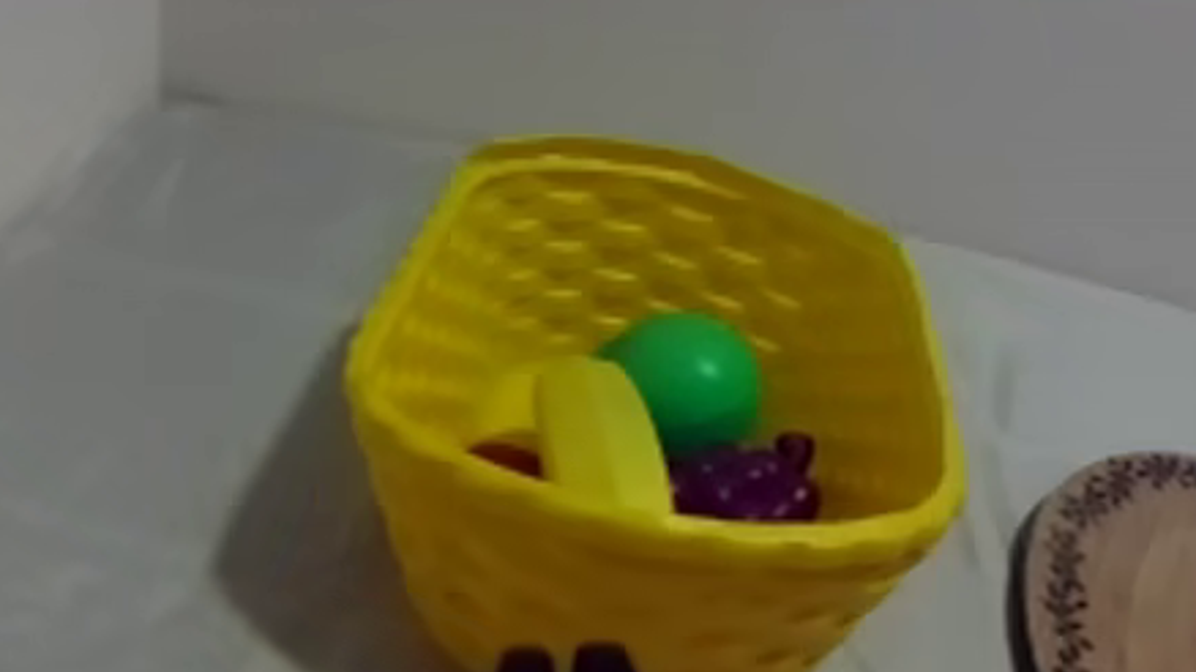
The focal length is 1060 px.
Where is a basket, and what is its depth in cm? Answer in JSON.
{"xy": [591, 233], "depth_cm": 45.8}
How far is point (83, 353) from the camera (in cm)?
46.8
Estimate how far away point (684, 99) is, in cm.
64.4
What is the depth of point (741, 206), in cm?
44.8
